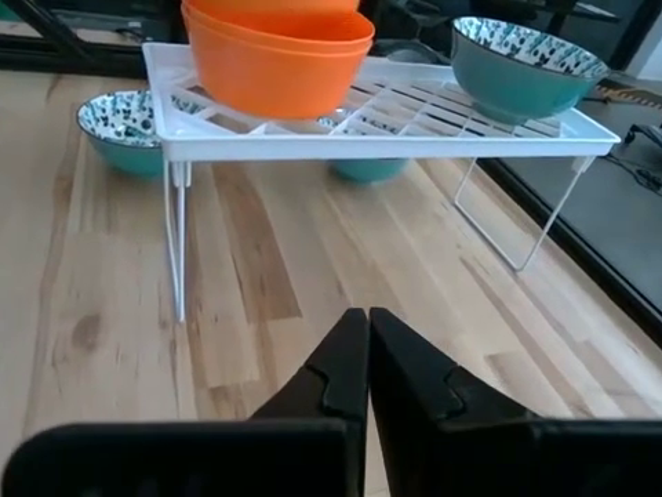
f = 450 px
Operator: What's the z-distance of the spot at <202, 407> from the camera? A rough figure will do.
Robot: Looks like 28 centimetres.
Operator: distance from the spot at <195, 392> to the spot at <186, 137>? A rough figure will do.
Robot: 16 centimetres or so.
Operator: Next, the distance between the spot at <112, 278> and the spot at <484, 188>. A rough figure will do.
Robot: That's roughly 45 centimetres.
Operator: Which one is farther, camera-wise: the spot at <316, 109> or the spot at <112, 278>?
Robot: The farther one is the spot at <112, 278>.
